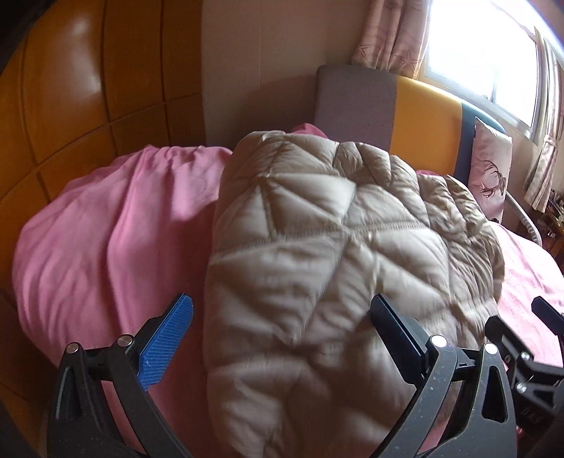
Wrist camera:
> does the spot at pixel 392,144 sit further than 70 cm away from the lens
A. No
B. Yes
B.
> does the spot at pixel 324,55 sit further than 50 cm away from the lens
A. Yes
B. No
A.
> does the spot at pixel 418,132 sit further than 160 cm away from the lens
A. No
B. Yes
A.
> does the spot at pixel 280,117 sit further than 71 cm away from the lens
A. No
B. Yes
B.
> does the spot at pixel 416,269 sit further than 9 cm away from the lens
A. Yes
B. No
A.
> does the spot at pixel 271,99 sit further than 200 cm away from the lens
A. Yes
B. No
B.
